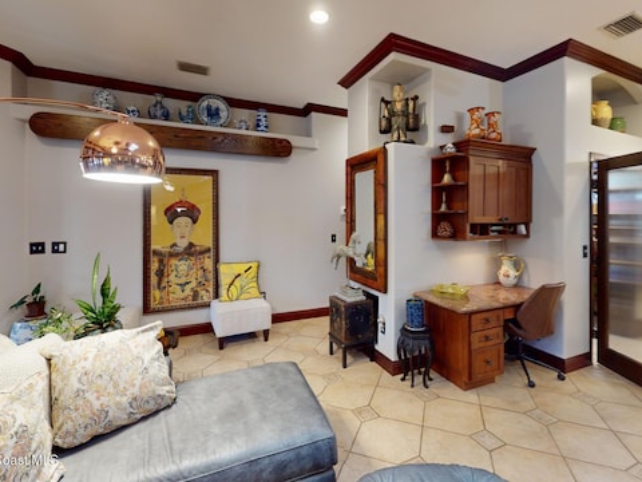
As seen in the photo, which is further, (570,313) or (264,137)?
(264,137)

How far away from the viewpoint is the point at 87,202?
3.64 m

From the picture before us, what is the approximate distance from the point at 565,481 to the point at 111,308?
2830 mm

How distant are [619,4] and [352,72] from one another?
2.16 m

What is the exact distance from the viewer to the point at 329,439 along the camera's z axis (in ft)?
4.89

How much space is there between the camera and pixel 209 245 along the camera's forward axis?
4.13 metres

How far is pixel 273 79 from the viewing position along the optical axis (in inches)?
145

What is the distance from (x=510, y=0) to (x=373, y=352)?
313 cm

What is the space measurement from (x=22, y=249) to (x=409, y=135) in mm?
4046

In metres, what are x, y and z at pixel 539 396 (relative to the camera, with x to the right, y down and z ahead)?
(1.75, 1.24, 2.53)

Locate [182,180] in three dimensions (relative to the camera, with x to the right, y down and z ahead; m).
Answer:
(-1.64, -0.73, 3.95)

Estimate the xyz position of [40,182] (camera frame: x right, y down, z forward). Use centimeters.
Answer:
(-286, -60, 345)

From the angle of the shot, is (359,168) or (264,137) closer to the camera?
(359,168)

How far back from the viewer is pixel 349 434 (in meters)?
2.16

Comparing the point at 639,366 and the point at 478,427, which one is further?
the point at 639,366

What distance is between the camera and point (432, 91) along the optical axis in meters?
3.03

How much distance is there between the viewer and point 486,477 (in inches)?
49.2

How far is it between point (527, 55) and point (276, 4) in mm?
2366

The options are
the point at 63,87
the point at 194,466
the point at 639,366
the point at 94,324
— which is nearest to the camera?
the point at 194,466

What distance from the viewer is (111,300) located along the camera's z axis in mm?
2219

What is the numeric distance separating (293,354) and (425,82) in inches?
120

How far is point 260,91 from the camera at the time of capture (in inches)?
158

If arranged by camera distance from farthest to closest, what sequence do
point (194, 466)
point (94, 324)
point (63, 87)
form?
point (63, 87) → point (94, 324) → point (194, 466)
